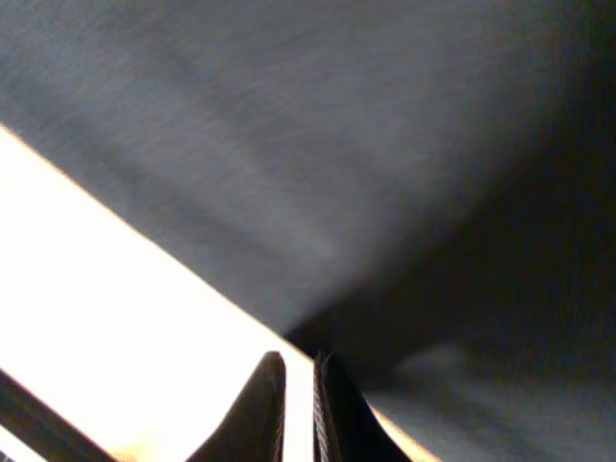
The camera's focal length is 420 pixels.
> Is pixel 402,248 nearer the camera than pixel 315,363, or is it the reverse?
pixel 402,248
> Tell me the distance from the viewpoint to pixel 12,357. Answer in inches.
8.1
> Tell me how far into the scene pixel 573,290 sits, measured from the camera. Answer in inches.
2.4
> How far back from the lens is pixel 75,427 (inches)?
9.0
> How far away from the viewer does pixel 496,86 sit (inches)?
2.0
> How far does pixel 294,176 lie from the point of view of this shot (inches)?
2.7
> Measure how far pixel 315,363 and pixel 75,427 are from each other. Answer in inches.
8.0
